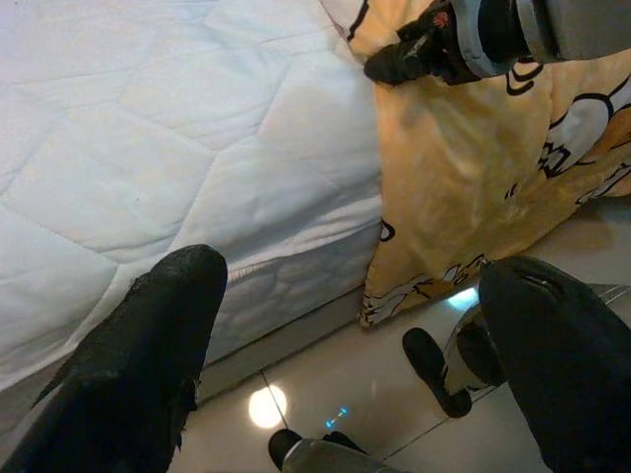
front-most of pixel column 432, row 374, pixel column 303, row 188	Pixel column 303, row 188.
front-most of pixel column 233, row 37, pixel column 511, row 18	Pixel column 511, row 18.
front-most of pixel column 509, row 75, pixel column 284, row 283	Pixel column 509, row 75.
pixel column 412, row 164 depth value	35.4 cm.
